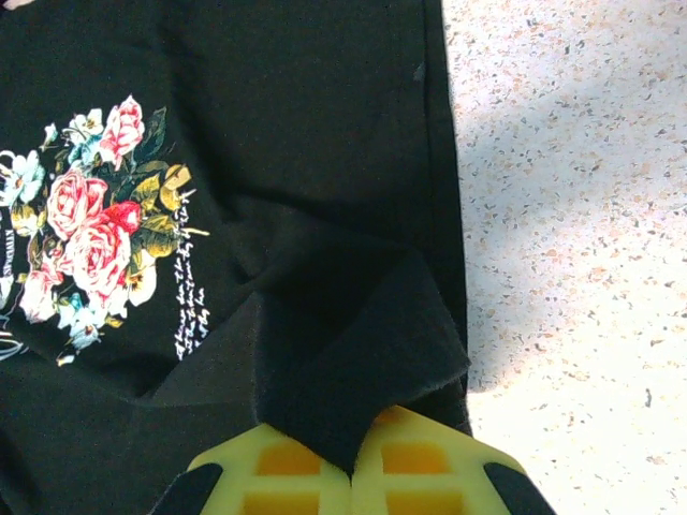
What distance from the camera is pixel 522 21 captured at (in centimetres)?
22.1

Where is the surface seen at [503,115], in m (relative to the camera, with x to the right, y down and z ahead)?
(0.083, -0.077, 0.219)

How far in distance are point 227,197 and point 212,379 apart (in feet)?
0.390

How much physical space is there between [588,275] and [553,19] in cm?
13.3

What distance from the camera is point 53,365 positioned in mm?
328

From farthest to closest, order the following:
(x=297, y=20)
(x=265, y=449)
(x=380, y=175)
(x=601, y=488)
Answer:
(x=297, y=20) → (x=380, y=175) → (x=601, y=488) → (x=265, y=449)

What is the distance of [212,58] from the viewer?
0.311 m

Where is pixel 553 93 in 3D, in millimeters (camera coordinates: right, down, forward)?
(105, -85, 210)

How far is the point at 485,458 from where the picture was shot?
0.065 m

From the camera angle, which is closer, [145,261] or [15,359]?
[145,261]

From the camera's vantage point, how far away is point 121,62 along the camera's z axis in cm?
35.4

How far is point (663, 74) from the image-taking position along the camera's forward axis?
19.2 cm

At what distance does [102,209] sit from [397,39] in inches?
10.30

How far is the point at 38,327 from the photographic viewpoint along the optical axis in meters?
0.347

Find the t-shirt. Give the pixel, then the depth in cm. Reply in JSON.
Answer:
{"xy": [269, 129], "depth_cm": 28.1}

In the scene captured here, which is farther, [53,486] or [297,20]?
[53,486]

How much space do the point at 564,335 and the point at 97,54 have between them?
1.398 ft

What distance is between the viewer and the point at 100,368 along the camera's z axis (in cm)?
30.4
